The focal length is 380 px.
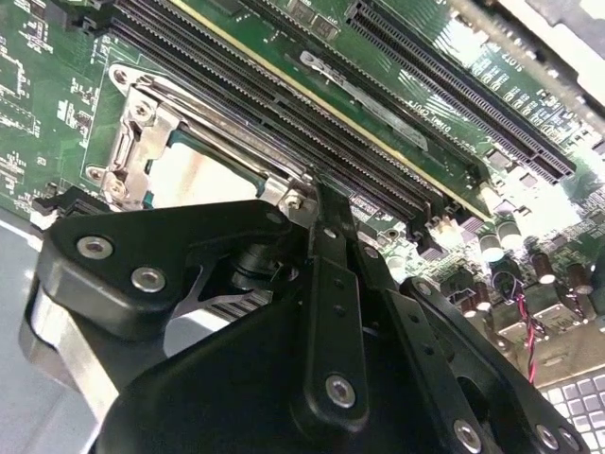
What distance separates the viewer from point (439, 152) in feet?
0.408

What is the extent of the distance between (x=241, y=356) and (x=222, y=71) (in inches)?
3.99

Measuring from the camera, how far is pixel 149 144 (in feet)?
0.498

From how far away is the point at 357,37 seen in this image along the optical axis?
0.119m

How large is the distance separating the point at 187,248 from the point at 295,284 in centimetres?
3.1

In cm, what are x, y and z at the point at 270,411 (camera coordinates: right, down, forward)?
(-0.5, 3.1, 6.2)

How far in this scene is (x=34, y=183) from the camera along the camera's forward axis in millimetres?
190

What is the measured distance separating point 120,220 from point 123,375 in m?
0.034

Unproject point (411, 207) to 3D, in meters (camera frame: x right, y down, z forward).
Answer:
(0.046, -0.007, 0.155)

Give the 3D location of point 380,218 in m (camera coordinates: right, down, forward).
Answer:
(0.035, -0.003, 0.165)

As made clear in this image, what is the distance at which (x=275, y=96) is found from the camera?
0.133 m

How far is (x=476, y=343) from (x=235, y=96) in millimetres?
112

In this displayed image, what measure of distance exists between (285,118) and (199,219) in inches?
2.51

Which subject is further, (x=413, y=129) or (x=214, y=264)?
(x=413, y=129)

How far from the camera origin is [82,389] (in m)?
0.068

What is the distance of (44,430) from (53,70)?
157mm

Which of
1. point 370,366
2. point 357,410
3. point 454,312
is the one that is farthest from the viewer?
point 454,312

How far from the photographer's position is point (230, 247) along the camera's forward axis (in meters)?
0.099

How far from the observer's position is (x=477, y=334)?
105mm

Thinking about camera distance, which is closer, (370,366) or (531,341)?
(370,366)

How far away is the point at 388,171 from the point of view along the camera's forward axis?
0.144m

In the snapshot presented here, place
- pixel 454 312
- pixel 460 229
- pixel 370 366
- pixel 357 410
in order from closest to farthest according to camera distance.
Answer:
pixel 357 410 → pixel 370 366 → pixel 454 312 → pixel 460 229

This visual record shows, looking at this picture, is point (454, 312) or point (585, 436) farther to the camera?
point (585, 436)
